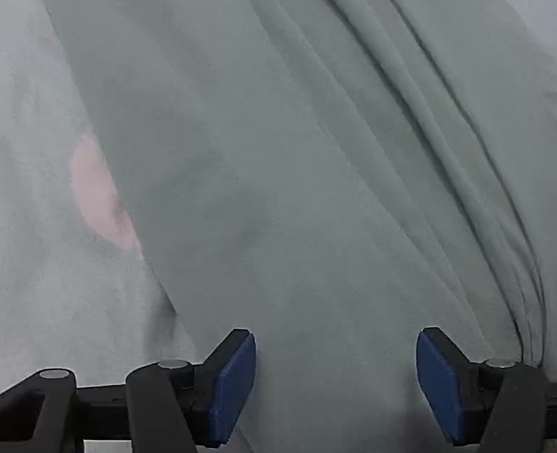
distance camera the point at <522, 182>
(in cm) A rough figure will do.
About 23 cm from the camera.
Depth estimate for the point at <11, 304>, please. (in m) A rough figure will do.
About 0.19 m from the camera.
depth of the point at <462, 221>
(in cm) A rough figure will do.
It's 23 cm away.
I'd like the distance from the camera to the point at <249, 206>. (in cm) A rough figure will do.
Roughly 21 cm.
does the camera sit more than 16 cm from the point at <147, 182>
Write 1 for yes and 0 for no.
1
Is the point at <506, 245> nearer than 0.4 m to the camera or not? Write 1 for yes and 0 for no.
1
